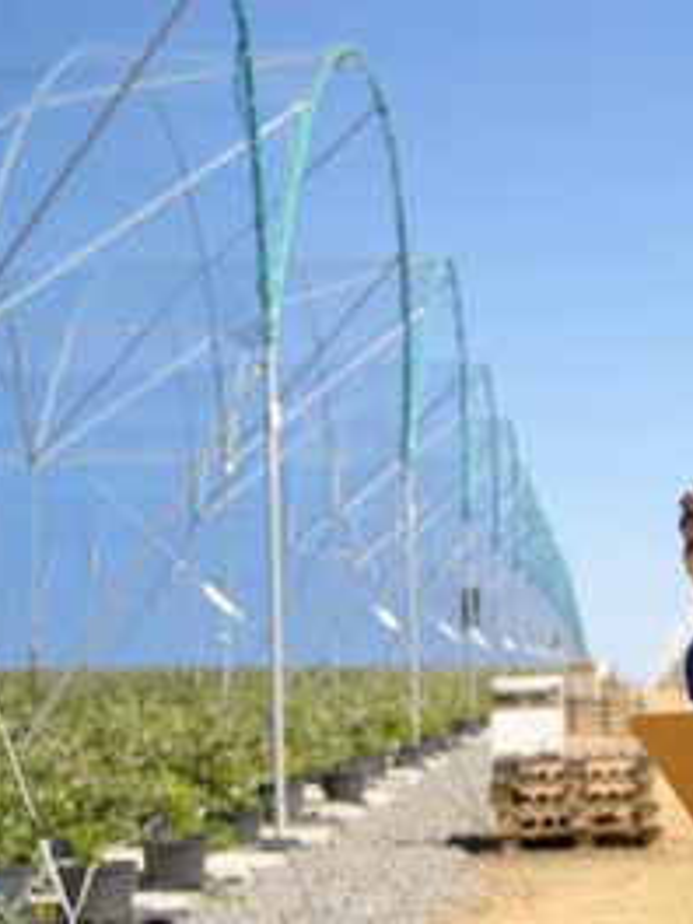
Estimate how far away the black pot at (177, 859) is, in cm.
1270.3
